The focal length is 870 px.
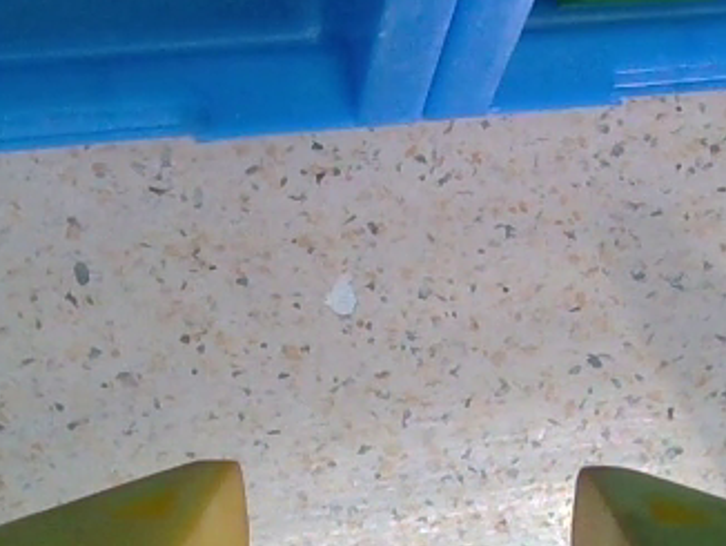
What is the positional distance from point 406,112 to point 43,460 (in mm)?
131

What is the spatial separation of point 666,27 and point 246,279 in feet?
0.377

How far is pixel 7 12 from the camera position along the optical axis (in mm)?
192

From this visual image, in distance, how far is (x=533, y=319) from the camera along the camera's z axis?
23.4cm

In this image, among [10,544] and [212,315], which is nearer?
[10,544]

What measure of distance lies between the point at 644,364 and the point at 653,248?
33mm

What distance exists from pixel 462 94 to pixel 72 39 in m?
0.098

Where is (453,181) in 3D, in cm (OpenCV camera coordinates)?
(2.3, -2.4, 22.2)

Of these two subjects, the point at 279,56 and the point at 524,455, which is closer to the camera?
the point at 279,56

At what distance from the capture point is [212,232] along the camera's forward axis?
0.704ft

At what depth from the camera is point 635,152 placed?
22.9 centimetres

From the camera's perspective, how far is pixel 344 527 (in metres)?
0.237

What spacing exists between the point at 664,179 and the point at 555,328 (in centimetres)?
5.0

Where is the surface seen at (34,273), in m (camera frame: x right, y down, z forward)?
(-0.078, 0.000, 0.209)

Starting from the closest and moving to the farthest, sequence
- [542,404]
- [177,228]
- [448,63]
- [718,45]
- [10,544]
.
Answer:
[10,544], [448,63], [718,45], [177,228], [542,404]

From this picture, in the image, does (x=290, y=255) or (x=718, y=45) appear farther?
(x=290, y=255)

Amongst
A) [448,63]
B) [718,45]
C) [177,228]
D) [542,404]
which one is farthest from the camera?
[542,404]

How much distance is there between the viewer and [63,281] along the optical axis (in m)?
0.211

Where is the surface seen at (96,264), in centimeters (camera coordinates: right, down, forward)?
(-6.4, -0.3, 21.1)

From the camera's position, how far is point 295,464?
23.1 centimetres

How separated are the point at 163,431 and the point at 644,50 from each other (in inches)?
5.74

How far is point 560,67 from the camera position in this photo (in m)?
0.163

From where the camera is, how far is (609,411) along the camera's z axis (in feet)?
0.800
